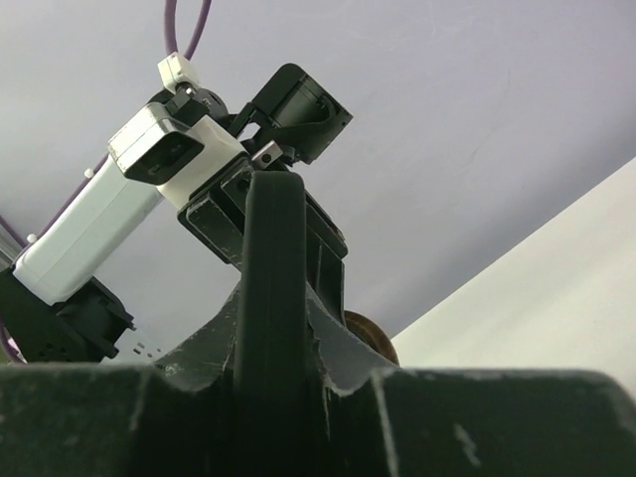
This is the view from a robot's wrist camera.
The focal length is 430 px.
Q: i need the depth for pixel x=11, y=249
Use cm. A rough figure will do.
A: Roughly 69cm from the viewpoint.
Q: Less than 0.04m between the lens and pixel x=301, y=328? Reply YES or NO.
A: NO.
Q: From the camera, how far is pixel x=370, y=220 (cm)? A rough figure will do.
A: 73cm, roughly.
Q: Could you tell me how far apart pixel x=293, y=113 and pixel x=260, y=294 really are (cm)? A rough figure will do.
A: The distance is about 27cm.
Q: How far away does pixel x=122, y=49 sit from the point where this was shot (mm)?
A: I'd say 622mm.
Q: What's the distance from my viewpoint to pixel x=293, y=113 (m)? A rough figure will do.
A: About 0.32m.
